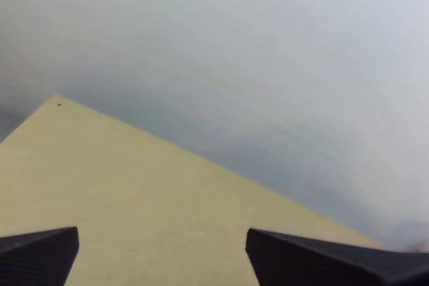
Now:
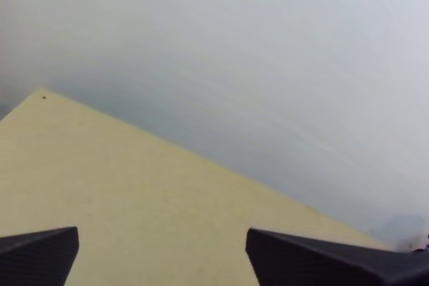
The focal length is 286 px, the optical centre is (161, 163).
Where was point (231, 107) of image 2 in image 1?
[240, 113]
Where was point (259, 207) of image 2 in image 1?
[267, 211]
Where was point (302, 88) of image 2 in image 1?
[308, 95]
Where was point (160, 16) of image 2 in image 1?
[171, 24]
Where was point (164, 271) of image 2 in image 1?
[178, 273]
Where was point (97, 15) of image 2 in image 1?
[108, 22]
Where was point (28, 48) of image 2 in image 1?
[40, 54]
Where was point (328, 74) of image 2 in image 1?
[334, 81]
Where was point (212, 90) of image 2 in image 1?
[221, 96]
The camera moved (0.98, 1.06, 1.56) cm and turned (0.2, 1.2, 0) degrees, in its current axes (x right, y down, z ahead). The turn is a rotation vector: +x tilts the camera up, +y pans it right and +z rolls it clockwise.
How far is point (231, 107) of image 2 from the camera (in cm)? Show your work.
Same point in image 1: (240, 113)
Lens distortion: small
Without the rotation = (240, 113) rotated by (-0.2, -1.2, 0) degrees = (234, 114)
Disparity in y = 114 - 107 = 7 px, too small to triangulate
Estimated depth ≈ 53.5 cm
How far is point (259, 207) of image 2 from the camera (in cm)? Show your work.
Same point in image 1: (267, 211)
Lens distortion: too large to triangulate
Estimated depth ≈ 47.9 cm
